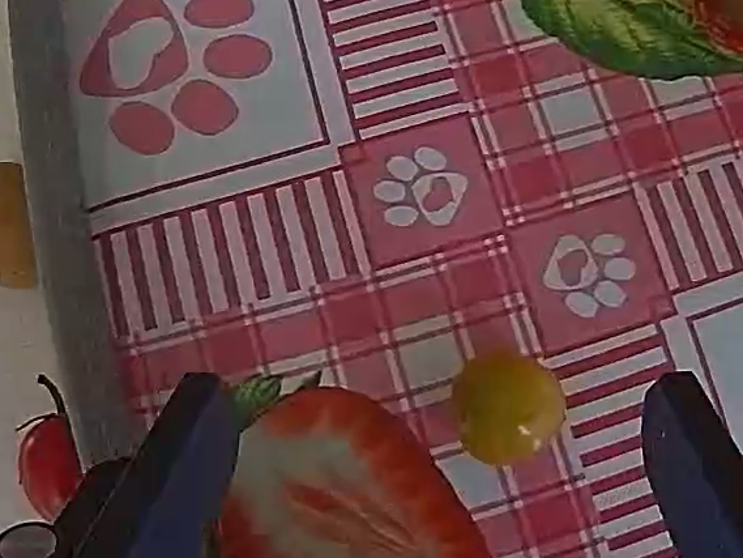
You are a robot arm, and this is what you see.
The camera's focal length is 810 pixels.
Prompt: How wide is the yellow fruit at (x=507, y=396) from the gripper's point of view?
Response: 2.1 centimetres.

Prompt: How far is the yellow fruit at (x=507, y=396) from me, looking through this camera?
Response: 14.8 centimetres.

